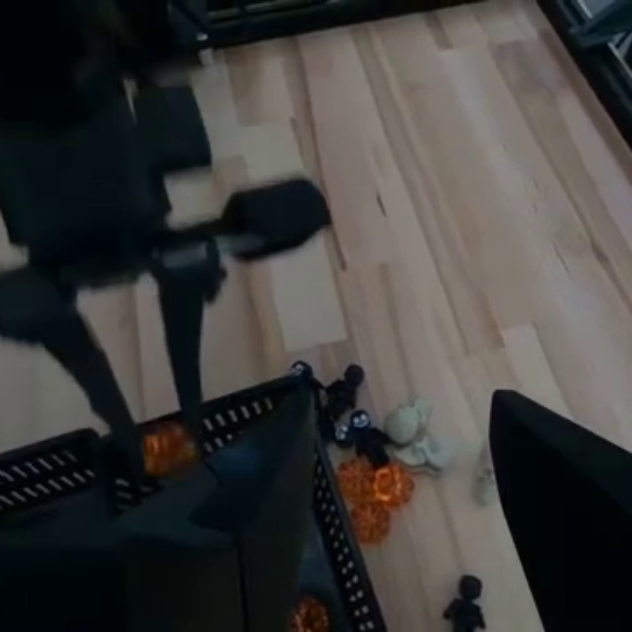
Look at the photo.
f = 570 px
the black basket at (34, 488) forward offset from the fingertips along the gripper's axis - 0.164 meters
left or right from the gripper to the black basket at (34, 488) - Left
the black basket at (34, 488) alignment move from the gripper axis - 0.183 meters to the left, 0.141 meters down
